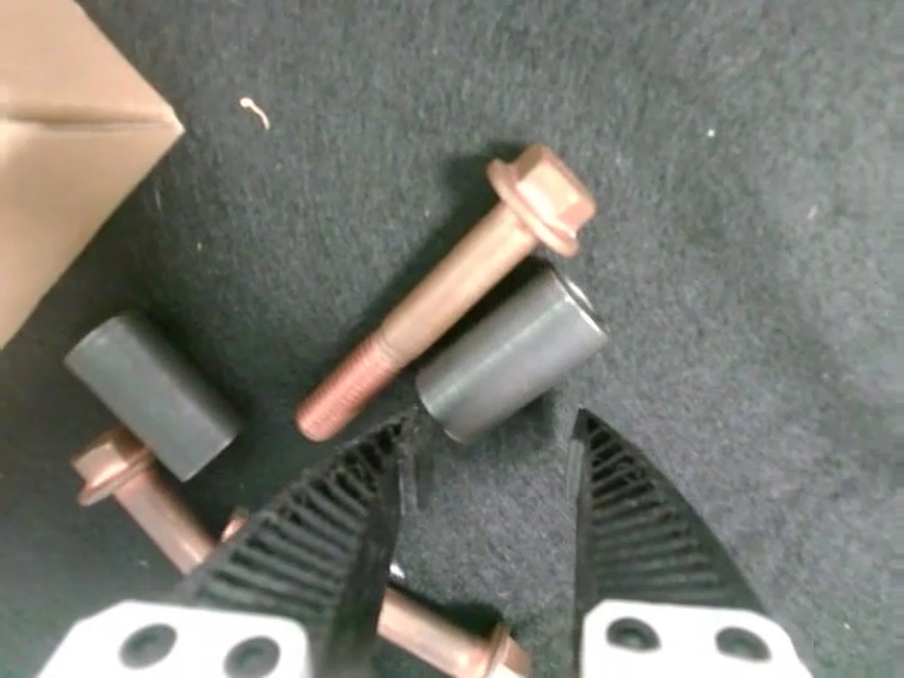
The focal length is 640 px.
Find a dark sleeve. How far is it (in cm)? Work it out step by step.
Position in the image: (512, 358)
Edges: (435, 419), (585, 298)
Span in pixels = sqrt((585 - 435)**2 + (419 - 298)**2) = 193 px
Physical span ~ 3.9 cm
Depth = focal length * physical span / span in pixels = 640 * 3.9 / 193 = 12.9 cm
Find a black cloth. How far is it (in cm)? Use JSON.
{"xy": [735, 170], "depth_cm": 11.5}
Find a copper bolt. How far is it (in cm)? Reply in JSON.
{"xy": [449, 302], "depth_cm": 12.6}
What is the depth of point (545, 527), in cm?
14.5
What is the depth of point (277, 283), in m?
0.143
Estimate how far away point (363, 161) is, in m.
0.130
